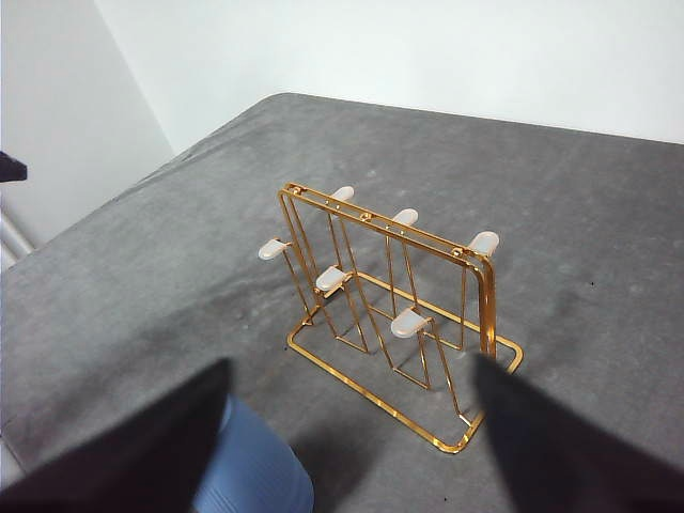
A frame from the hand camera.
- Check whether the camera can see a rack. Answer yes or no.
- Yes
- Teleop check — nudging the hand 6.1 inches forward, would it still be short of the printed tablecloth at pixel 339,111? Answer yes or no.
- I can't find the printed tablecloth in this picture.
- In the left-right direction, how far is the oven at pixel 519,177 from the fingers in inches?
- I can't tell, because I don't see any oven.
